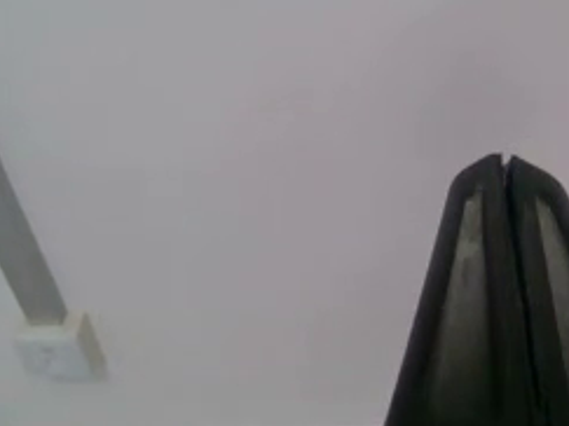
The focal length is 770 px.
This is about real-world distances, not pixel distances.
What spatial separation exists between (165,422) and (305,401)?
0.15 meters

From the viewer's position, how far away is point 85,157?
0.62 m

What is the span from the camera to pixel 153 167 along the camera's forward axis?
616mm

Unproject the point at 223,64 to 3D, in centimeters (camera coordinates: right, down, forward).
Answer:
(-4.0, -10.5, 55.6)

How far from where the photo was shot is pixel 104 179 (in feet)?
2.06

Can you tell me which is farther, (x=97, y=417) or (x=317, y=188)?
(x=97, y=417)

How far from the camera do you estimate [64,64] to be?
569 millimetres

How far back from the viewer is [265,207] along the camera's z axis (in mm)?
632

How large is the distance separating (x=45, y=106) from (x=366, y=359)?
1.192 ft

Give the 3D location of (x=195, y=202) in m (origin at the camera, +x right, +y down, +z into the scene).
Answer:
(-0.067, -0.009, 0.636)

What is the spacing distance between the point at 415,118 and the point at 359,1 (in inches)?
3.94

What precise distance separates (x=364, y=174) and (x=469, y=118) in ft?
0.31

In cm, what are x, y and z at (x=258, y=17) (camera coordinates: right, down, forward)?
(-1.5, -13.3, 53.2)

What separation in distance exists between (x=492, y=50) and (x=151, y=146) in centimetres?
26.5

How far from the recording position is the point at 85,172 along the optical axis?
2.052 ft

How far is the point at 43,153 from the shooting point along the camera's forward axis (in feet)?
2.03

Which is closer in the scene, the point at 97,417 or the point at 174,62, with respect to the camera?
the point at 174,62

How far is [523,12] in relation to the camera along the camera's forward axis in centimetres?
50.7

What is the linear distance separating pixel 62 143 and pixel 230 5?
0.577 feet

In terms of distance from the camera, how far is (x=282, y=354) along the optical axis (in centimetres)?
74.4
